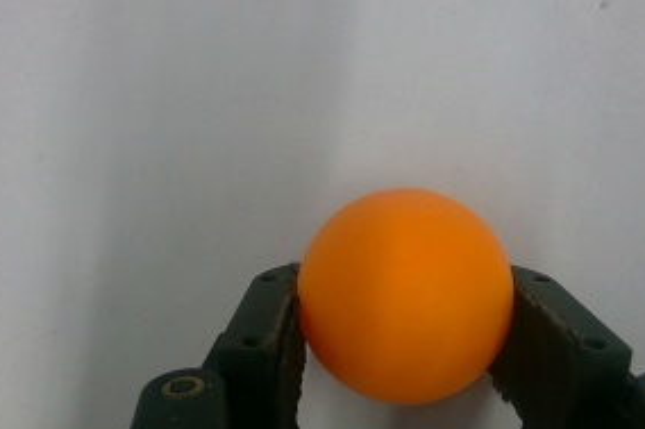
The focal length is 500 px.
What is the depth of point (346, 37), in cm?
11.6
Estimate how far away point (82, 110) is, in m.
0.13
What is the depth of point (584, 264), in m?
0.11
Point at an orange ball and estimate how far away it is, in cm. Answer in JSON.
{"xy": [405, 284], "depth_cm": 7.2}
